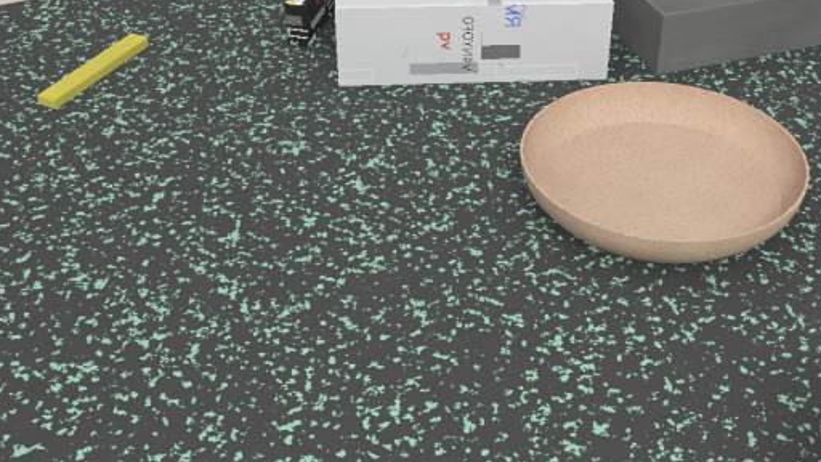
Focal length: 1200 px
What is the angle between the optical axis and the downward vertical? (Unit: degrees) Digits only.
53
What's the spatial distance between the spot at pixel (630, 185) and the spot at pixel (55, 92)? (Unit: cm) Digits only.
26.4
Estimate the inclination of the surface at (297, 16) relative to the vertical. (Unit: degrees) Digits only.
0
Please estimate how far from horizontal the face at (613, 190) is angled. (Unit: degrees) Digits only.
0
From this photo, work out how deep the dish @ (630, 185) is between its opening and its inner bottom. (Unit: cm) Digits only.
1.6
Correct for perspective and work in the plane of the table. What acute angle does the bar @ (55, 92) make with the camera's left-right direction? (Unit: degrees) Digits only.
62
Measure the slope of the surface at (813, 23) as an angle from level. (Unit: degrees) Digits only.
90
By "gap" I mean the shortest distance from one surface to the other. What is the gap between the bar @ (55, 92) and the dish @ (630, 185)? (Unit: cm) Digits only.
20.8
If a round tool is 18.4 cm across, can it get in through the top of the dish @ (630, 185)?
No
